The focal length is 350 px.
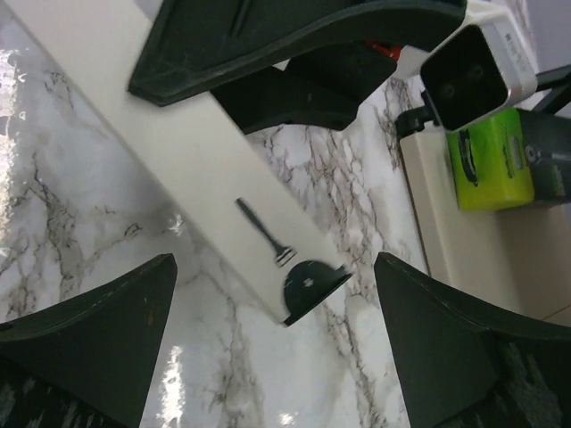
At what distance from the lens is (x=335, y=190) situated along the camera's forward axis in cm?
33.4

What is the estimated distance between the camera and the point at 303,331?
0.294 meters

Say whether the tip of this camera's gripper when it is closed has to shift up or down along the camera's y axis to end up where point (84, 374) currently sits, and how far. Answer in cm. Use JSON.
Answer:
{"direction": "down", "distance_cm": 1.8}

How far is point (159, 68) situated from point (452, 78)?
0.144 meters

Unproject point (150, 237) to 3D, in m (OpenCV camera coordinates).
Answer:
(-0.100, 0.016, 0.255)

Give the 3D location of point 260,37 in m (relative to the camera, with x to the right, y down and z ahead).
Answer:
(-0.010, -0.061, 0.120)

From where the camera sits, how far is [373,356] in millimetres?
319

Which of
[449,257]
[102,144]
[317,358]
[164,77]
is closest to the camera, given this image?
[164,77]

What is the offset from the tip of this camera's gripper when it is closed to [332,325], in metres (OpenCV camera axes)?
(0.045, 0.077, 0.157)

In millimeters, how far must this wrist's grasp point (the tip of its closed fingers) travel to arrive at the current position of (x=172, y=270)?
43

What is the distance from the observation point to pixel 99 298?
9.6cm

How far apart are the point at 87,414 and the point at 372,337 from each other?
27.7 cm

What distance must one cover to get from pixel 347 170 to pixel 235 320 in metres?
0.176

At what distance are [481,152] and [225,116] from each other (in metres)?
0.302

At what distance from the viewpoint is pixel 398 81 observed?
40.1 cm

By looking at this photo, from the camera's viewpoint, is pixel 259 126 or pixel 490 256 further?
pixel 490 256

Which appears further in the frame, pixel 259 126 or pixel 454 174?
pixel 454 174

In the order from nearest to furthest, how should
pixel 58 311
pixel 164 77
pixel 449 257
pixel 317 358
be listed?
1. pixel 58 311
2. pixel 164 77
3. pixel 317 358
4. pixel 449 257

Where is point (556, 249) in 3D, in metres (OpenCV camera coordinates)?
(0.339, 0.042, 0.437)

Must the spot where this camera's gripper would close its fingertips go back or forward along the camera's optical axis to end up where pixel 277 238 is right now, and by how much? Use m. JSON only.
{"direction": "back", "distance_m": 0.023}

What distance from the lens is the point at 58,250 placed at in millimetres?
228

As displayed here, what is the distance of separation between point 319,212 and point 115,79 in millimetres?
231

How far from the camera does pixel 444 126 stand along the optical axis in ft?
0.634

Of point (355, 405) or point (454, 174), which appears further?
point (454, 174)

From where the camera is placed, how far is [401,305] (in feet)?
0.382

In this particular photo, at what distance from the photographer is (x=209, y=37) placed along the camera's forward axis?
116 mm

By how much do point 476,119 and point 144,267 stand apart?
0.170 m
